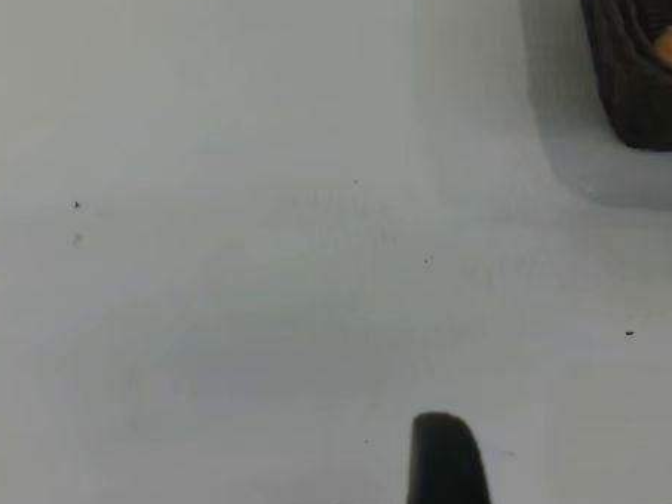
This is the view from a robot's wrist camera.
Q: Tell me how much more distant the spot at (x=356, y=150) is than the spot at (x=346, y=378).
(a) 106 millimetres
(b) 67 millimetres
(c) 167 millimetres
(d) 263 millimetres
A: (b)
Q: depth from camera for the spot at (x=646, y=328)
(a) 861 millimetres
(b) 465 millimetres
A: (b)
Q: Can you tell how far the spot at (x=157, y=292) is from the camera?
(a) 1364 millimetres
(b) 471 millimetres
(c) 801 millimetres
A: (b)
Q: Looking at this photo, what's the depth of the spot at (x=536, y=464)?
(a) 259 millimetres
(b) 714 millimetres
(c) 430 millimetres
A: (c)
Q: Determine whether the spot at (x=92, y=448) is located at a distance greater than 700 millimetres from the camera.
(a) No
(b) Yes
A: (a)
Q: Can you tell how far the spot at (x=429, y=272) is from the camera?
(a) 700 millimetres
(b) 478 millimetres
A: (b)
